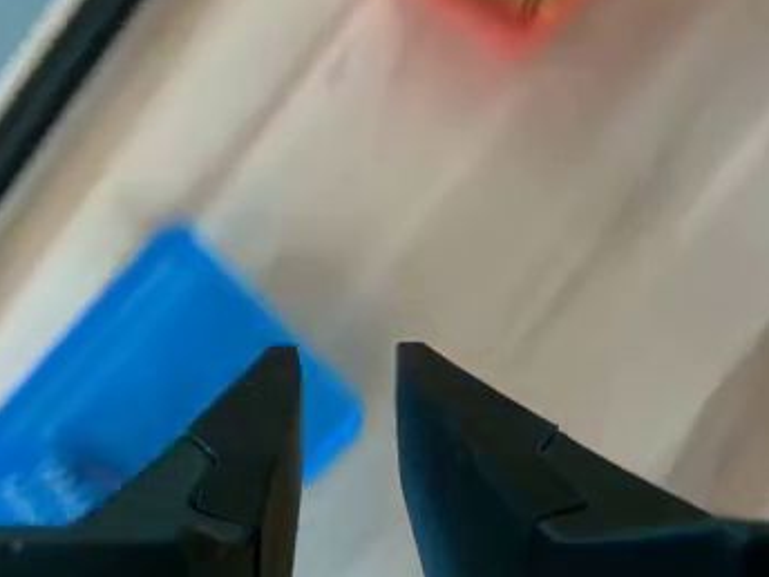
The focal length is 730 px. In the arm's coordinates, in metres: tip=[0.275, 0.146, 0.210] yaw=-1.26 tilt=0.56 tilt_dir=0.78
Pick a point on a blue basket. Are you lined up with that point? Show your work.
Blue basket: at (137, 372)
Spot straight below the gripper: (447, 367)
Error right in the picture ≈ -0.145 m
Error up in the picture ≈ -0.003 m
Picture right, in the arm's axes = (cos(yaw), sin(yaw)) = (cos(-1.26), sin(-1.26)) = (0.306, -0.952)
Picture up, in the arm's axes = (-sin(yaw), cos(yaw)) = (0.952, 0.306)
Move = error right * picture right + error up * picture up = -0.145 * (0.306, -0.952) + (-0.003) * (0.952, 0.306) = (-0.047, 0.137) m
New position = tip + move = (0.275, 0.146) + (-0.047, 0.137) = (0.228, 0.283) m
Length of the move = sqrt((-0.047)^2 + 0.137^2) = 0.145 m
Lined up (within 0.02 m)? 0.145 >= 0.02, so no
